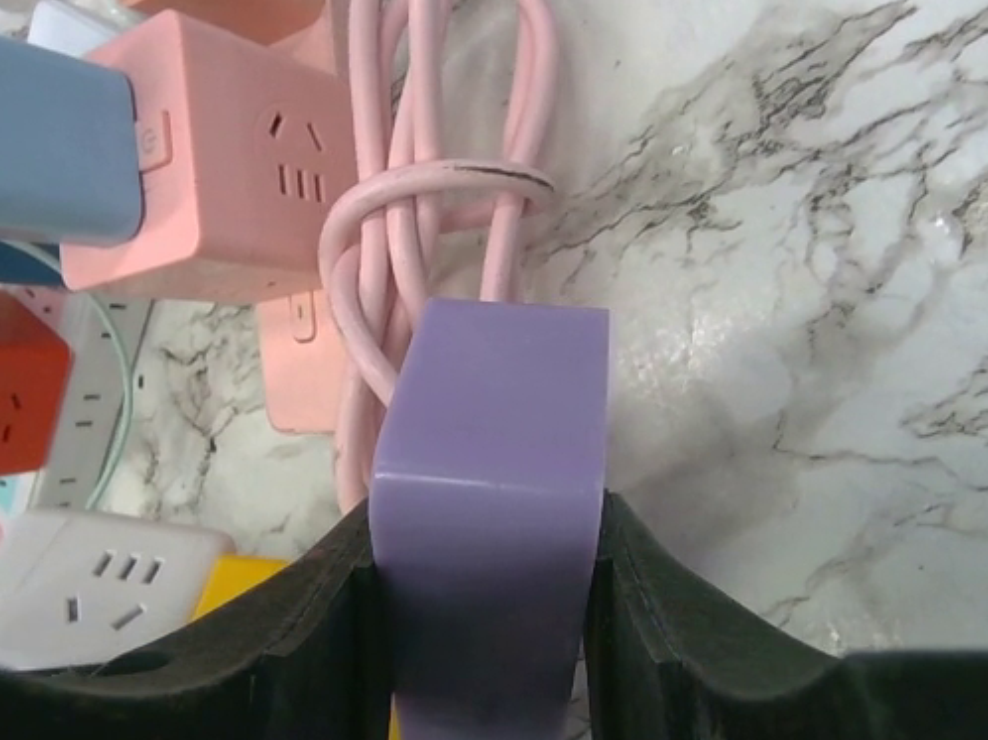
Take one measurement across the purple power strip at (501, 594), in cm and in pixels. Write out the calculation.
True size ≈ 2.9 cm
Edges: (385, 587), (585, 600)
Apparent size = √((585 - 385)² + (600 - 587)²) = 200 px
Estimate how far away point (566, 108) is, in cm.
22.7
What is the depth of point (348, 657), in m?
0.10
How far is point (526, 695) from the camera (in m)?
0.13
